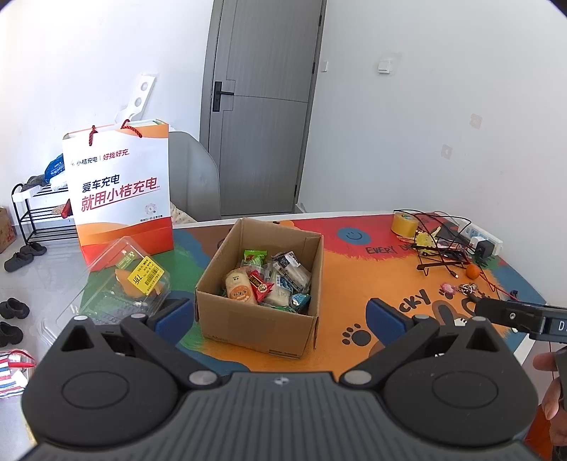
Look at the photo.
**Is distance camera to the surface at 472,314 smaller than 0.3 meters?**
No.

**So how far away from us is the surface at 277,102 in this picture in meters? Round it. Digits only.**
1.9

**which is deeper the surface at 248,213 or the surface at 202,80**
surface at 248,213

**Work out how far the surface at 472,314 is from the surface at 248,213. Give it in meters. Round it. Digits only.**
2.0

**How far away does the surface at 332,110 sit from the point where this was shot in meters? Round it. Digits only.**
1.7

